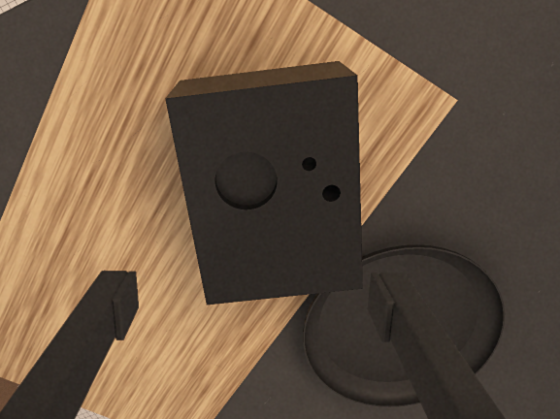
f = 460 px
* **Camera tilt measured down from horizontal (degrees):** 65
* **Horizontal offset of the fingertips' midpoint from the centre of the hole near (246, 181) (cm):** 6
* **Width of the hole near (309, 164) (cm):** 1
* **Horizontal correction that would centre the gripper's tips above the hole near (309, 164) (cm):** 7
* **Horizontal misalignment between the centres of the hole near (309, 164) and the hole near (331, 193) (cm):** 3
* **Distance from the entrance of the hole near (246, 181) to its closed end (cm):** 1
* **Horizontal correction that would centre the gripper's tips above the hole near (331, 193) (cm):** 10
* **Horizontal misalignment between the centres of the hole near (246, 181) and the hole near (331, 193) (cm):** 7
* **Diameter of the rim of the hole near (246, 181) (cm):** 5
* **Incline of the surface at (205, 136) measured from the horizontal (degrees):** 0
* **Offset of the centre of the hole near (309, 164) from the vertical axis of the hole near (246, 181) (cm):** 5
